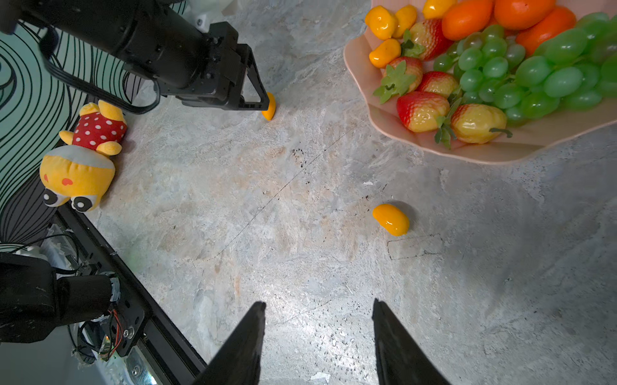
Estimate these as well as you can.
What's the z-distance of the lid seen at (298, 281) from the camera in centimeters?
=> No lid in this image.
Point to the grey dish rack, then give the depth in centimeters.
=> Not in this picture.
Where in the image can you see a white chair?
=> No white chair in view.
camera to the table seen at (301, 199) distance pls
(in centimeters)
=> 29.0
